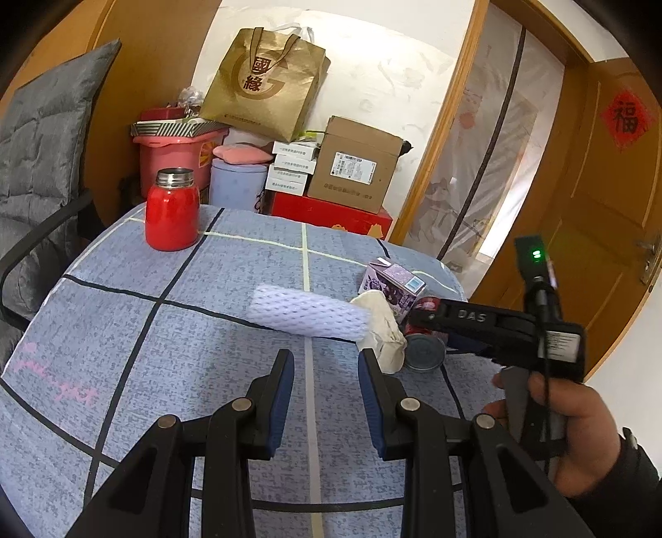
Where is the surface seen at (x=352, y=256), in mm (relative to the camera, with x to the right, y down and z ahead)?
(39, -53, 415)

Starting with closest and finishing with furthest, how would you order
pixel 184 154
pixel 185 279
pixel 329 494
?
1. pixel 329 494
2. pixel 185 279
3. pixel 184 154

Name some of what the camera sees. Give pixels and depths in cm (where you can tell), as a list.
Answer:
- pink bin (173, 155): 52.4 cm
- grey padded chair (37, 174)
- white foam net sleeve (308, 316)
- red box (331, 213): 77.9 cm
- crumpled beige tissue (382, 326): 23.6 cm
- purple drink carton (393, 284): 29.2 cm

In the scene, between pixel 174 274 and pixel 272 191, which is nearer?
pixel 174 274

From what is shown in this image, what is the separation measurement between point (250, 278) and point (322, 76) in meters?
0.755

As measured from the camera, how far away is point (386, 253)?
460 millimetres

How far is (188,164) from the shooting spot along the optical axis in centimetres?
57.2

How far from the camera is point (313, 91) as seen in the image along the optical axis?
1.869 ft

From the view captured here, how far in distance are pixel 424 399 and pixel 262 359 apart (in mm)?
158

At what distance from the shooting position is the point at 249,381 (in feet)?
0.620

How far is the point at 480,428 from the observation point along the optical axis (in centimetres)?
6.0

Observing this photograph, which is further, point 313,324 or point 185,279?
point 185,279

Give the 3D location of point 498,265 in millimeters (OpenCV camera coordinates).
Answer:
(1058, -146, 1325)

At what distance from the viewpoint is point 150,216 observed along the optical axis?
261 mm

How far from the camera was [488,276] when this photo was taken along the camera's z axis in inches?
55.35

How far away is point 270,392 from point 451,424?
6.5 cm

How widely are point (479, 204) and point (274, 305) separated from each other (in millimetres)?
1410

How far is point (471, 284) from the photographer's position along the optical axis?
1522 millimetres
